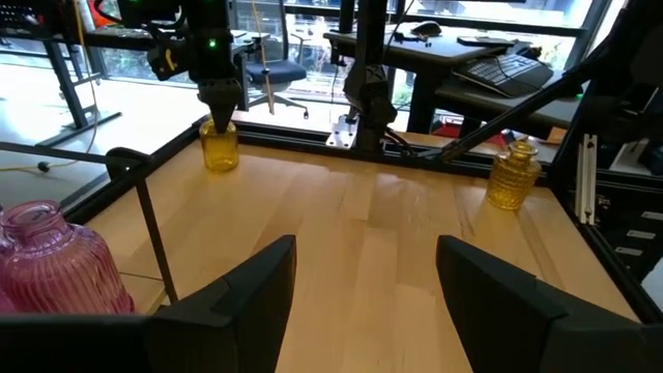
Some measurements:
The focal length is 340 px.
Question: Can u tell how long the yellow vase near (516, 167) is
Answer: 109 millimetres.

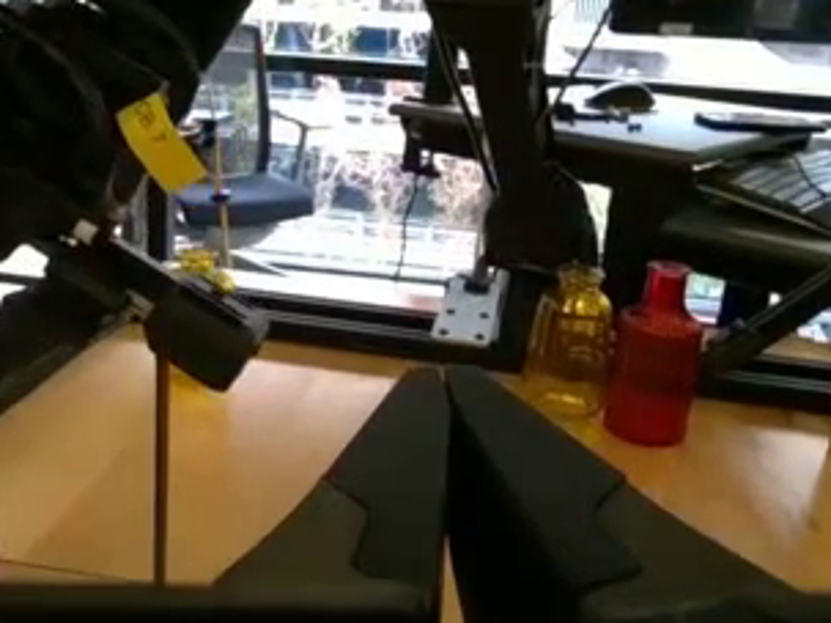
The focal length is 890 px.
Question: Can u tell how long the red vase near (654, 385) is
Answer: 131 millimetres.

